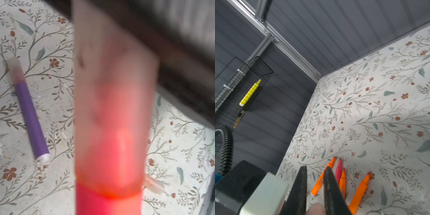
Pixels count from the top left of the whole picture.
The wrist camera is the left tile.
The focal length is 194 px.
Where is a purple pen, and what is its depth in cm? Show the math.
Pixel: (28, 111)
Opposite edges: (11, 57), (44, 162)
Span in the image = √((44 - 11)² + (162 - 57)²) = 110 px
True span ≈ 13.6 cm
Depth = focal length · true span / span in the image = 194 · 13.6 / 110 = 24.0 cm
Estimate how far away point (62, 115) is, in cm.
26.4
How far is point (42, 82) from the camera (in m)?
0.270
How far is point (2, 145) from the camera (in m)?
0.217
